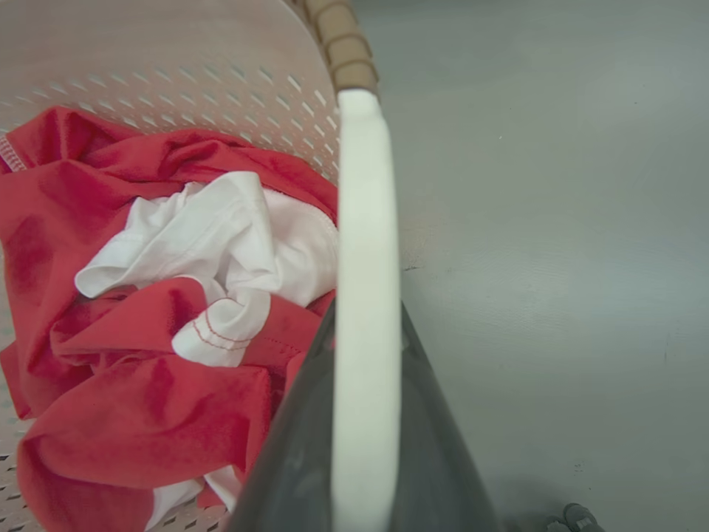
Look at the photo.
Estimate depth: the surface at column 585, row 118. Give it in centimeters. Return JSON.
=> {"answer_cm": 33.1}
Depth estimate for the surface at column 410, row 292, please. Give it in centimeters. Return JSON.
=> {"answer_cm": 35.8}
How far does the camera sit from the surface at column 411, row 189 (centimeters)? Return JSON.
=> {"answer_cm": 37.2}
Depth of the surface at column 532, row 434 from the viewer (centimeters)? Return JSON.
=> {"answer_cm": 30.0}
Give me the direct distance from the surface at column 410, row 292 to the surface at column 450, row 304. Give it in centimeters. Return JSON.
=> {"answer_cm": 4.1}
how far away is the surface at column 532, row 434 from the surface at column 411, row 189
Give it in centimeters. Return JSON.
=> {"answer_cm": 25.7}
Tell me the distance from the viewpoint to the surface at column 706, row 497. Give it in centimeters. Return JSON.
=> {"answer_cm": 24.6}
